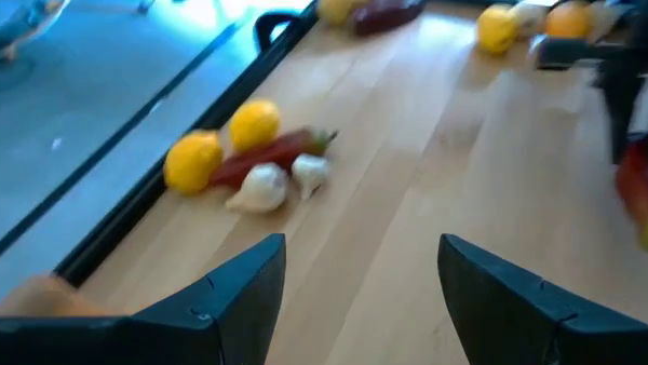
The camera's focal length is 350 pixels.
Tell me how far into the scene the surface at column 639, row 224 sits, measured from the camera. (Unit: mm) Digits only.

256

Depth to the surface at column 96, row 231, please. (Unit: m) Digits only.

0.345

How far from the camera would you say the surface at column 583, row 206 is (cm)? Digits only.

32.1

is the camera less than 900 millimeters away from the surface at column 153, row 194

yes

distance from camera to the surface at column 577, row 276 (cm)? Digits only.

28.5

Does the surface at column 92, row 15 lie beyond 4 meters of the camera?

no

